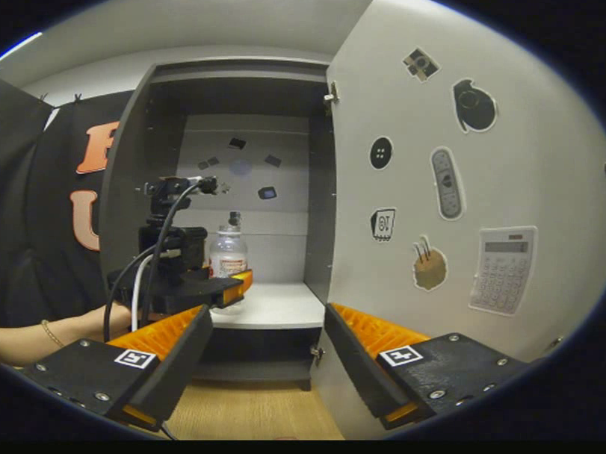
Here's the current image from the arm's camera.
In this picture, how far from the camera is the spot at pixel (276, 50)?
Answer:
The camera is 113.8 centimetres from the spot at pixel (276, 50).
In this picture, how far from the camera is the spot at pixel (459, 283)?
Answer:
The camera is 12.5 centimetres from the spot at pixel (459, 283).
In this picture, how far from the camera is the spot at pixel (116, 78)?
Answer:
The camera is 78.3 centimetres from the spot at pixel (116, 78).
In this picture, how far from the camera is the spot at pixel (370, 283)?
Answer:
The camera is 25.3 centimetres from the spot at pixel (370, 283).
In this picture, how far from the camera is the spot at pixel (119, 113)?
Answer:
The camera is 65.0 centimetres from the spot at pixel (119, 113).
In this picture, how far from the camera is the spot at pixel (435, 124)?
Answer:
The camera is 14.2 centimetres from the spot at pixel (435, 124).
